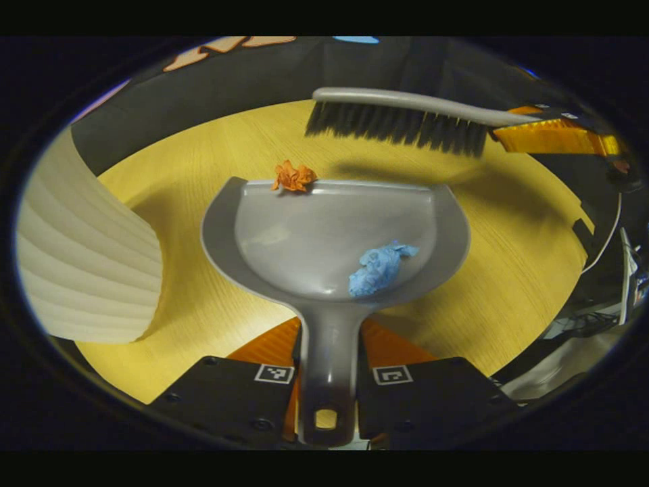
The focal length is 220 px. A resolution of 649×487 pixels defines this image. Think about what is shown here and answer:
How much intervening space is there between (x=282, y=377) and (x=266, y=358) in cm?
2.1

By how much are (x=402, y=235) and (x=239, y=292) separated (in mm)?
149

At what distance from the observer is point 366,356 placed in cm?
8.6

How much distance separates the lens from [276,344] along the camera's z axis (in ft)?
0.313

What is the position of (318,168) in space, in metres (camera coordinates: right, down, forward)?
(-0.009, -0.104, 0.246)

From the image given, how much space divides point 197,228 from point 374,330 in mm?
207

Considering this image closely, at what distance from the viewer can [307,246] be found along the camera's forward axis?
168 millimetres

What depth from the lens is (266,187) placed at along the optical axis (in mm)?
193

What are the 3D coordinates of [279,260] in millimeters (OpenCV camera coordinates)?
(-35, 15, 164)

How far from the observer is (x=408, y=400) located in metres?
0.046

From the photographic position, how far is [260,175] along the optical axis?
9.57 inches

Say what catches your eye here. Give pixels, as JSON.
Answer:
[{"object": "yellow desktop", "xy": [510, 270]}, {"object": "blue scrap", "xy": [378, 268]}, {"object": "grey dustpan", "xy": [334, 236]}, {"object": "orange scrap", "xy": [293, 177]}]

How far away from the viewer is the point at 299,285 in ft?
0.508

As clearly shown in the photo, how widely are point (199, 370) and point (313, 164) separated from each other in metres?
0.256

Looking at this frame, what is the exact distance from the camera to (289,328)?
114mm
